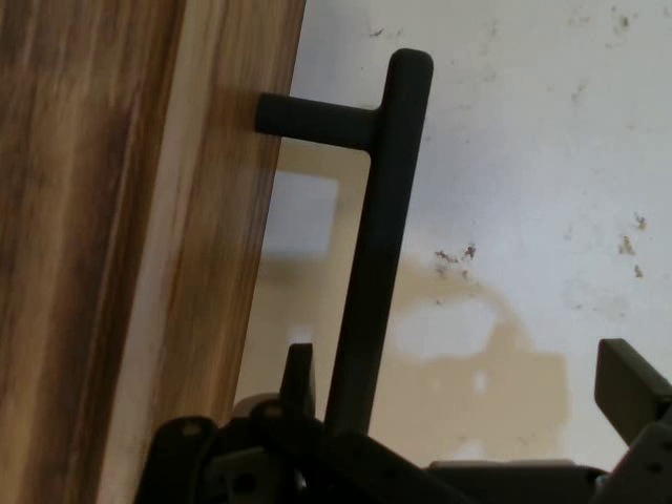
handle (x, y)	383,210
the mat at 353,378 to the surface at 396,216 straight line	Can't see any mat.
